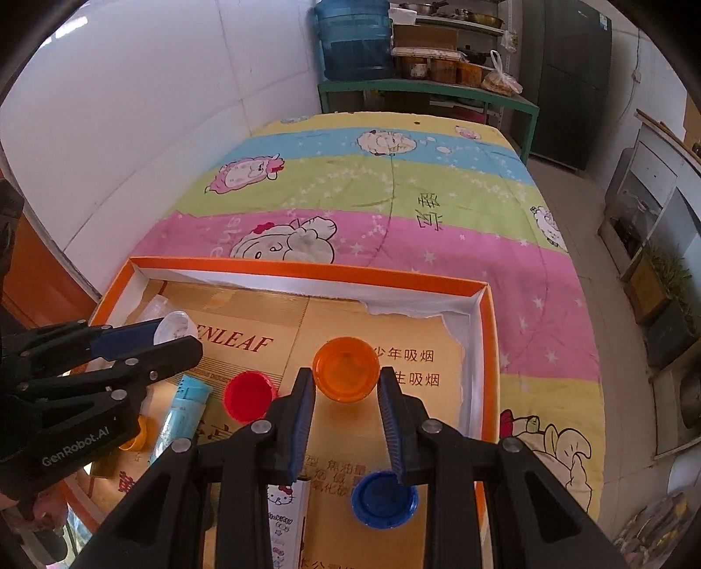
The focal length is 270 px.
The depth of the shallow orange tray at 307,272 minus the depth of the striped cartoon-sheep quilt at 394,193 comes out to -8.9cm.
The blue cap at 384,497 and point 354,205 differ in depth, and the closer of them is the blue cap at 384,497.
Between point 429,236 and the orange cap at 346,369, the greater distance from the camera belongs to point 429,236.
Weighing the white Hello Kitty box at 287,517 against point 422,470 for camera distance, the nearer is point 422,470.
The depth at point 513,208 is 23.6cm.
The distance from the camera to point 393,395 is 9.8cm.
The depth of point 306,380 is 11.0cm.
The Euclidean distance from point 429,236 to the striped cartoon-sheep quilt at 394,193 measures 7.3cm.
